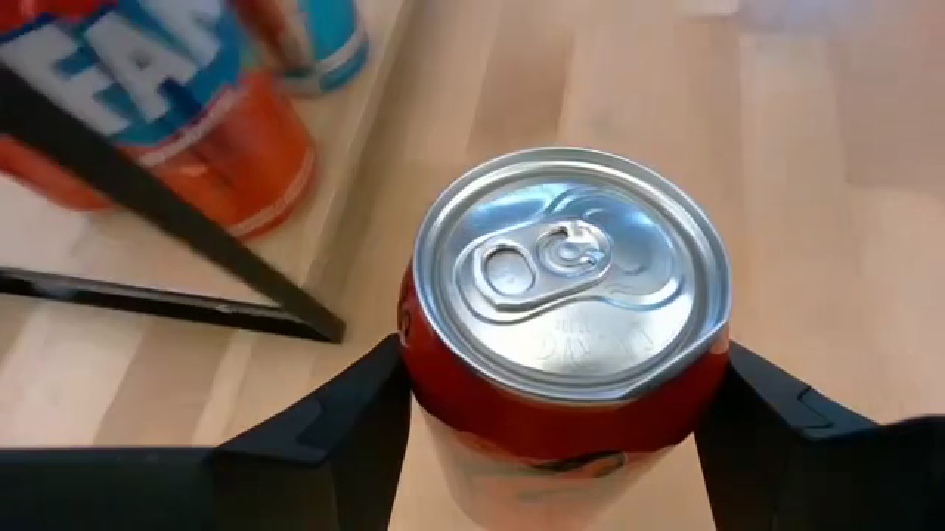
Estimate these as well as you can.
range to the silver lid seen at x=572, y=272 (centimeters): 8.2
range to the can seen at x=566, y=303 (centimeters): 7.9
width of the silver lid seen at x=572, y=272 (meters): 0.055
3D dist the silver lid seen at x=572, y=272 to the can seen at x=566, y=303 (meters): 0.006
